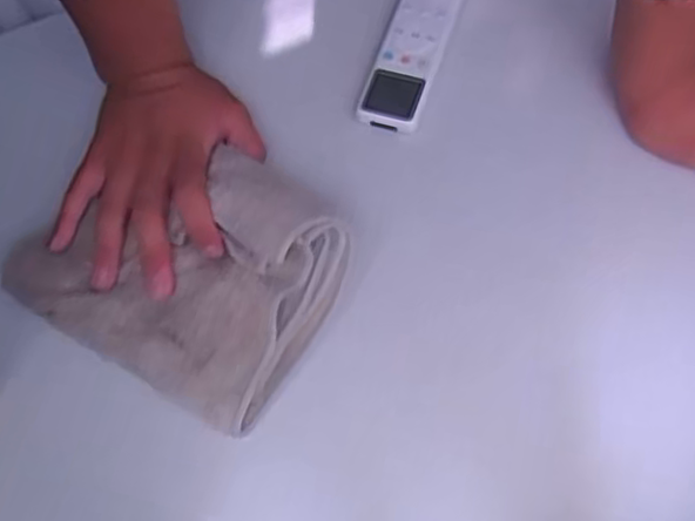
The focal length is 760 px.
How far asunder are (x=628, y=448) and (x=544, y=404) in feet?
0.179

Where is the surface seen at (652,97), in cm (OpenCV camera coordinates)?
(19.8, -10.6, 48.0)

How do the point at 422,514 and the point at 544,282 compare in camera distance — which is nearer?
the point at 422,514

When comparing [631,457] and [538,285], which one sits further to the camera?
[538,285]

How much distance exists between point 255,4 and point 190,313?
0.888ft

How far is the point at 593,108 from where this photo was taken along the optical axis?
1.823 feet

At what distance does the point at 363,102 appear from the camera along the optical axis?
54.0cm

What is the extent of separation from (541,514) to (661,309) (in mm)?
151

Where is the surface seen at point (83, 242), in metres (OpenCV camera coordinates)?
(-0.168, -0.012, 0.506)

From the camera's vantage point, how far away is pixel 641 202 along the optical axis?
1.672ft

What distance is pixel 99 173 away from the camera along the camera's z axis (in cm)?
51.9

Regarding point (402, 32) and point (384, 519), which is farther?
point (402, 32)

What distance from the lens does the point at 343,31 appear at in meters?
0.586

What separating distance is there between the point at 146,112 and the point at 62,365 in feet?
0.565

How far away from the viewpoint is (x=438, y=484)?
0.444 meters

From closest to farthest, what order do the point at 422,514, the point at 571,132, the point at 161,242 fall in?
the point at 422,514 → the point at 161,242 → the point at 571,132

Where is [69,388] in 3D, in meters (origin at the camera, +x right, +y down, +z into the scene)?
(-0.174, 0.081, 0.501)

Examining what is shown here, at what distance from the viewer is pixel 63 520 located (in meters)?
0.469

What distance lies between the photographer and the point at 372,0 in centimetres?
59.4

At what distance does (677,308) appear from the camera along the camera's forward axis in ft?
1.552

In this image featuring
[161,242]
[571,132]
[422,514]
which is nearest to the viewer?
[422,514]

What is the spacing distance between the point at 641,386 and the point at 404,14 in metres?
0.317

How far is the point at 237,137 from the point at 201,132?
0.024 meters
